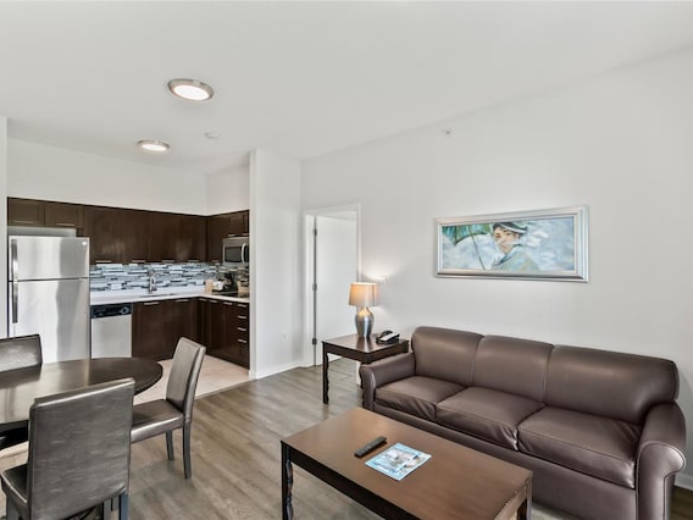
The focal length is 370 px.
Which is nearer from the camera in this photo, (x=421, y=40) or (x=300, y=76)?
(x=421, y=40)

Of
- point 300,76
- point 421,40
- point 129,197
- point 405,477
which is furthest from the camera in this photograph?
point 129,197

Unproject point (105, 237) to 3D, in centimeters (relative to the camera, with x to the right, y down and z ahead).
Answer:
(-321, -30, 505)

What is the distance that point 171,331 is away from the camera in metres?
5.44

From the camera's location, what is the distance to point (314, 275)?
515 cm

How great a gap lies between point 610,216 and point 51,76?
4.27 m

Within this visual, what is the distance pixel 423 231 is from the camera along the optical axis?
3825 millimetres

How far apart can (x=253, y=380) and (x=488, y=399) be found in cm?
293

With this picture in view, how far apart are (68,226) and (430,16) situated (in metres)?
4.86

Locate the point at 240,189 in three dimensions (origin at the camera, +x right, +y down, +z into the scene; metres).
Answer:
(-1.58, -1.06, 5.64)

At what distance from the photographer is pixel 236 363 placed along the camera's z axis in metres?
5.18

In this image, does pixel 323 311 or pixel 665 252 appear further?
pixel 323 311

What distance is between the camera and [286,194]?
5.03 metres

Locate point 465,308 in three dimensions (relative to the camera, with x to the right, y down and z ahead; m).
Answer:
(1.12, 0.46, 3.47)

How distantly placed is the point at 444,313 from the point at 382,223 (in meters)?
1.23

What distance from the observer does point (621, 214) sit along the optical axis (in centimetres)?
261

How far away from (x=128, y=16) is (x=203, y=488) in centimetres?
288

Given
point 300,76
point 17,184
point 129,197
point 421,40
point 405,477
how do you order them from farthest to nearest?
point 129,197, point 17,184, point 300,76, point 421,40, point 405,477

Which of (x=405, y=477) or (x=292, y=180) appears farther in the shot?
(x=292, y=180)

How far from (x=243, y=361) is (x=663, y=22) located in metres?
5.14

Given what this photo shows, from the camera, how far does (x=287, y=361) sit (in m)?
5.00

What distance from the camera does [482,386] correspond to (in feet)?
9.63

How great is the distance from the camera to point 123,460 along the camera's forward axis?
5.92 ft
